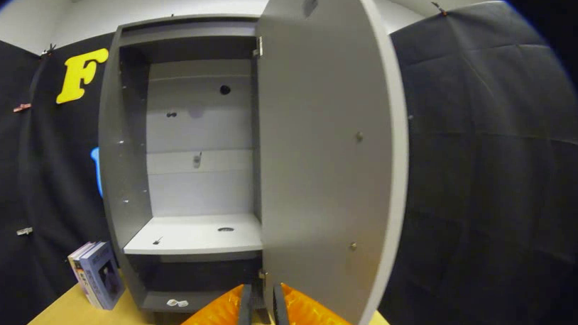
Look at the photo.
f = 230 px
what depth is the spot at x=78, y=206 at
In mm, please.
Its depth is about 640mm.
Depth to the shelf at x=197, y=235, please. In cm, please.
I'd say 50.4cm.
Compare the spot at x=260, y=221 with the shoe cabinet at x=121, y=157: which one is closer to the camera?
That would be the shoe cabinet at x=121, y=157.
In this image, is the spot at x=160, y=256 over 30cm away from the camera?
Yes.
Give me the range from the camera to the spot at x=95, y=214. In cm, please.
Approximately 67.1cm.
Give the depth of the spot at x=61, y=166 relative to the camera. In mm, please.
Close to 613mm.
